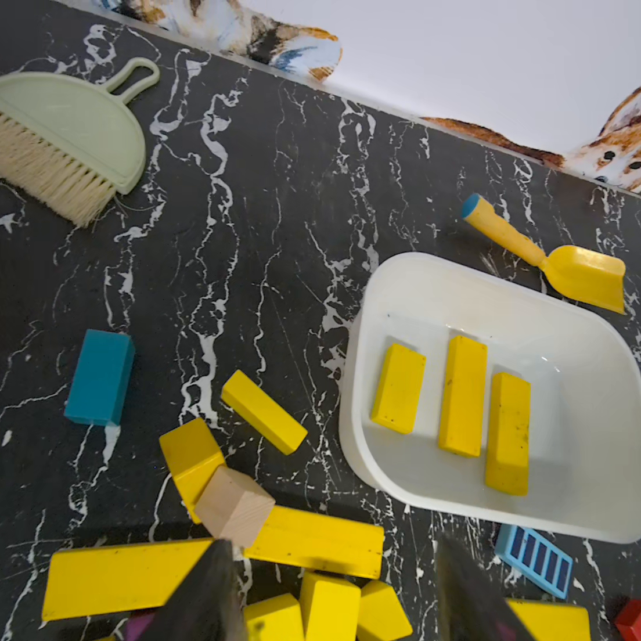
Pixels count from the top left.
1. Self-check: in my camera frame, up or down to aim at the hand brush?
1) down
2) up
2
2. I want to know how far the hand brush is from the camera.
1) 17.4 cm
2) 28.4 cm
2
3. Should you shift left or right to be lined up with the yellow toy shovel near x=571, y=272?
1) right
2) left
1
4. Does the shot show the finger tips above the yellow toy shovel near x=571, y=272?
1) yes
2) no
2
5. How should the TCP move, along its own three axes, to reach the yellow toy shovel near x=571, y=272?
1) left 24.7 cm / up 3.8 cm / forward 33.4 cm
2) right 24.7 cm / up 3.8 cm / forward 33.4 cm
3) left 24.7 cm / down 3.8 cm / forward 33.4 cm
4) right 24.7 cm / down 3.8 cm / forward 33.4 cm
4
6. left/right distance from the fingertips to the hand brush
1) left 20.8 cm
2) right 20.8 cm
1
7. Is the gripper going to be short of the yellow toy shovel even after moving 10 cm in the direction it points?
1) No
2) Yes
2
